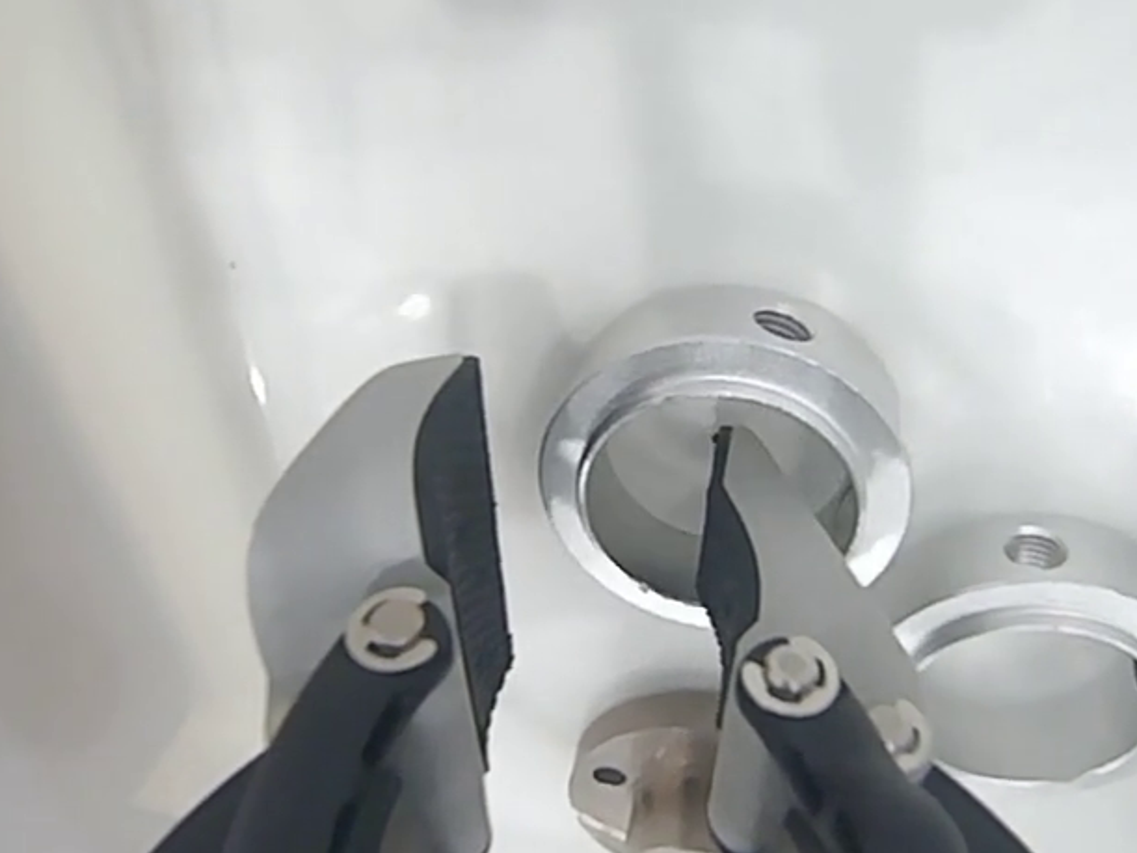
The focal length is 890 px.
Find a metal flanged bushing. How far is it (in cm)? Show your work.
Pixel: (685, 364)
Edges: (541, 492), (896, 406)
Span in pixels = sqrt((896 - 541)^2 + (492 - 406)^2) = 365 px
Actual span: about 4.8 cm
Depth = focal length * actual span / span in pixels = 890 * 4.8 / 365 = 11.7 cm
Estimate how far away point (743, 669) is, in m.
0.088
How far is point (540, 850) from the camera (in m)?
0.211
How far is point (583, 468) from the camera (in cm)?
12.2
